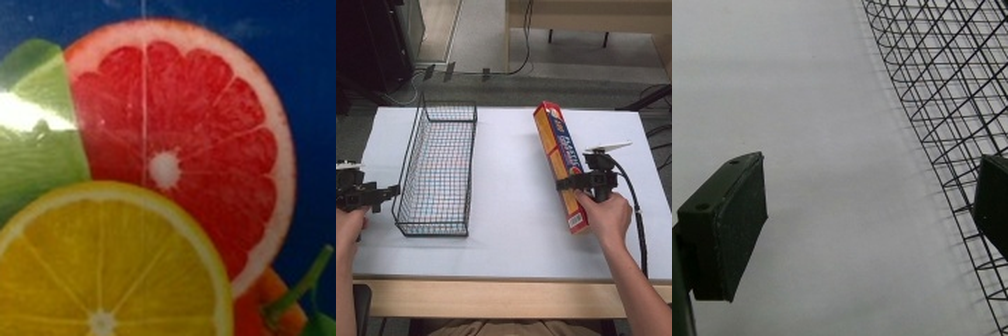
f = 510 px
(1) the depth at the box at (156, 207)? A rough figure will do.
Solution: 3 inches
(2) depth of point (328, 332)
A rough figure will do.
Solution: 3 inches
(3) distance from point (328, 332) to point (302, 7)? A rough figure will do.
Solution: 2 inches
(4) From where this photo was taken, how far away is point (177, 246)? A rough figure will do.
Solution: 3 inches
